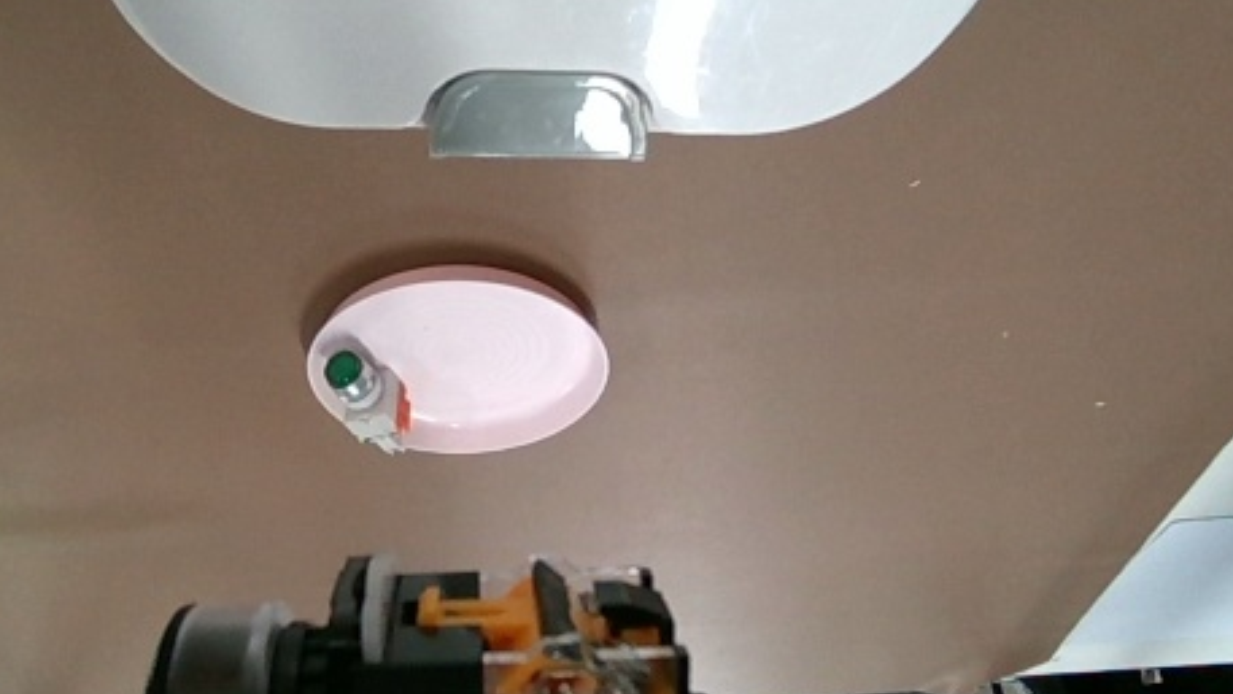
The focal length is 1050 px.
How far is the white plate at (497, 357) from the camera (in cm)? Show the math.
Real size: about 18.1 cm
Edge pixels: (308, 360), (608, 360)
Size in pixels = 608 - 308 = 300 px
Depth = focal length * real size / size in pixels = 1050 * 18.1 / 300 = 63.4 cm
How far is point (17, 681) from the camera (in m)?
1.116
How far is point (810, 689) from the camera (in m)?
1.186
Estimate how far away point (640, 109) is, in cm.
30.0
